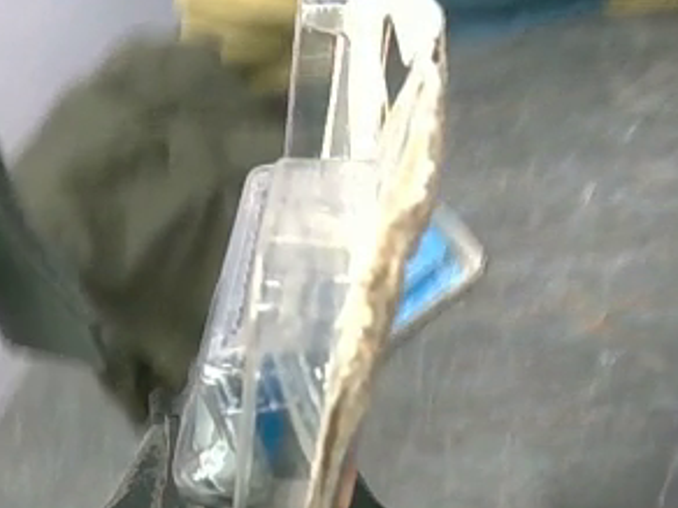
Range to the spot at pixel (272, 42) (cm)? 70.5 cm.
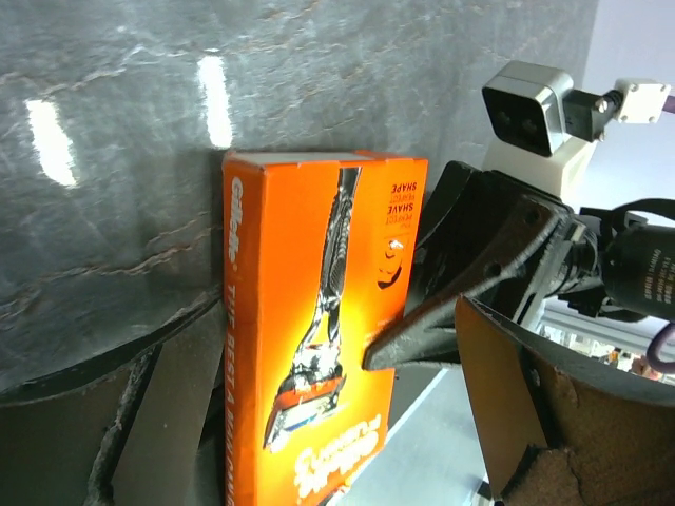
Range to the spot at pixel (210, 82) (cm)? 13.9 cm.
